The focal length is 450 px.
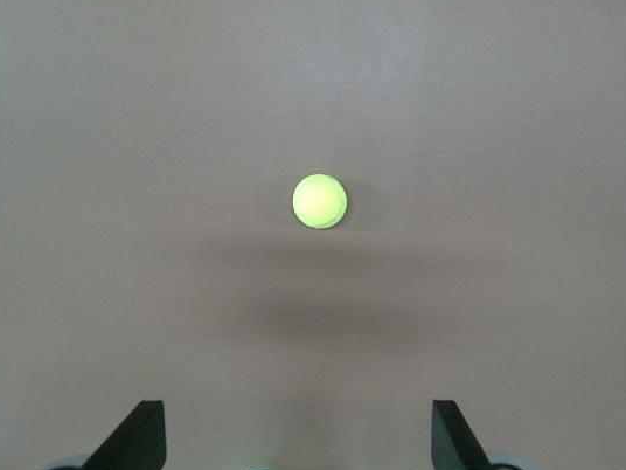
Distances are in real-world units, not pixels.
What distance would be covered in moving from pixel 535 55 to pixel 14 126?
66.1 cm

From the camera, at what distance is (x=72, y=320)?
0.653 meters

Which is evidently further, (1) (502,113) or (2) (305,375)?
(2) (305,375)

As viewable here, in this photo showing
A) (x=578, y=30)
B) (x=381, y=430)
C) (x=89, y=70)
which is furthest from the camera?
(x=381, y=430)

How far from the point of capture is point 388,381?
62.7 centimetres

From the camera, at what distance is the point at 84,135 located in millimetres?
594

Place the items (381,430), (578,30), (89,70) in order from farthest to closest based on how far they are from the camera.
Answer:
(381,430), (89,70), (578,30)

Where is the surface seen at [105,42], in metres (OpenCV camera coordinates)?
(-0.257, -0.238, 0.567)

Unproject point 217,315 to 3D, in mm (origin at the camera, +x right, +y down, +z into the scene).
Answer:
(-131, 111, 630)

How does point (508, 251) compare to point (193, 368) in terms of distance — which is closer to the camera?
point (508, 251)

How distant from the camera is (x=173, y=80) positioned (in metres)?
0.569

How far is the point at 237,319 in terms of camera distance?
2.062ft

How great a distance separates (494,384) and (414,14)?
491 mm

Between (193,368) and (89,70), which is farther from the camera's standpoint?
(193,368)

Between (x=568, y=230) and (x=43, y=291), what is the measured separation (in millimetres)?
714

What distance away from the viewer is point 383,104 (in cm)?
55.2

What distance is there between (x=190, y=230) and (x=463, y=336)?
392mm

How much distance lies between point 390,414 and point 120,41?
0.609 m

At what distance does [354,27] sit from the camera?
536 millimetres

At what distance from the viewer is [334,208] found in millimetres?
533

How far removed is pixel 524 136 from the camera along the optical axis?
54.3cm

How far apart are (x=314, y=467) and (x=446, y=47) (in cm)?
60.4

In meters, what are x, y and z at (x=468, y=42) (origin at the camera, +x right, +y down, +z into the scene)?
(0.185, -0.227, 0.527)
